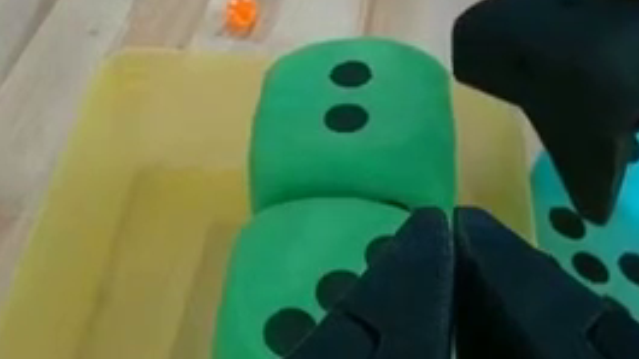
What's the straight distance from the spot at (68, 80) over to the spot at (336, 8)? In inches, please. 6.3 in.
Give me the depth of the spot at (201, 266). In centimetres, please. 36.2 cm.
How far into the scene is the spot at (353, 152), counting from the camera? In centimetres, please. 27.7 cm.
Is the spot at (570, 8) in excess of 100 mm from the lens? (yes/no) Yes.
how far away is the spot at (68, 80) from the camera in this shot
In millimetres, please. 436 mm.
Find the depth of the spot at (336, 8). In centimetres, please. 48.3 cm.
